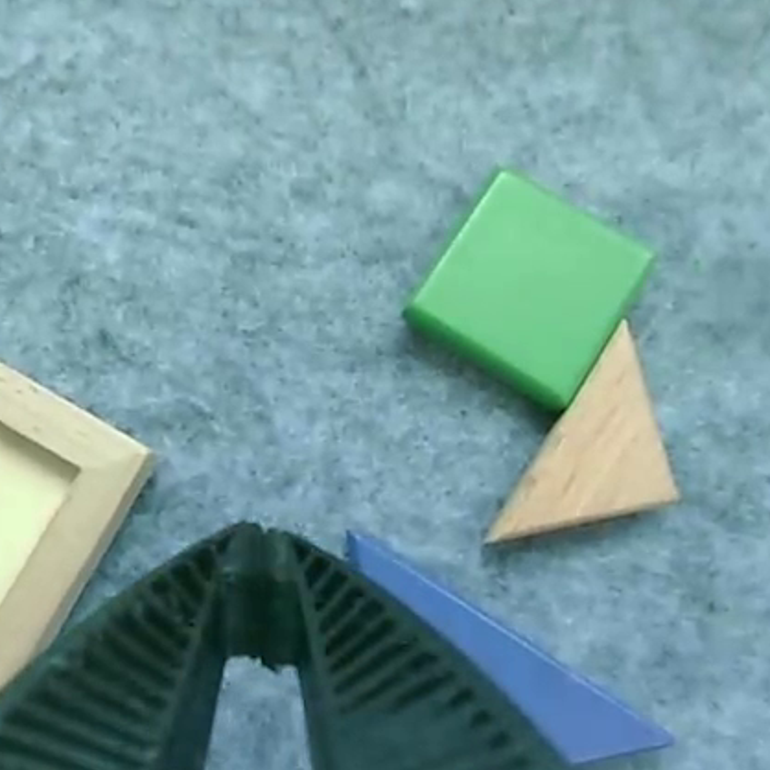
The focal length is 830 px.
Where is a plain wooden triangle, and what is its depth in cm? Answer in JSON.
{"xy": [595, 452], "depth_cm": 15.1}
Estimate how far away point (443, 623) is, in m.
0.147
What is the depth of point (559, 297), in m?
0.156
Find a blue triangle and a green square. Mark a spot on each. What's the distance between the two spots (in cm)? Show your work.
Blue triangle: pixel (500, 656), depth ≈ 14.5 cm
Green square: pixel (531, 284), depth ≈ 15.7 cm
Gap in the image plane ≈ 6.7 cm
Depth gap = 15.7 − 14.5 = 1.2 cm
Total distance = √(gap in the image plane² + depth gap²) = √(6.7² + 1.2²) = 6.8 cm
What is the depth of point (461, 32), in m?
0.178
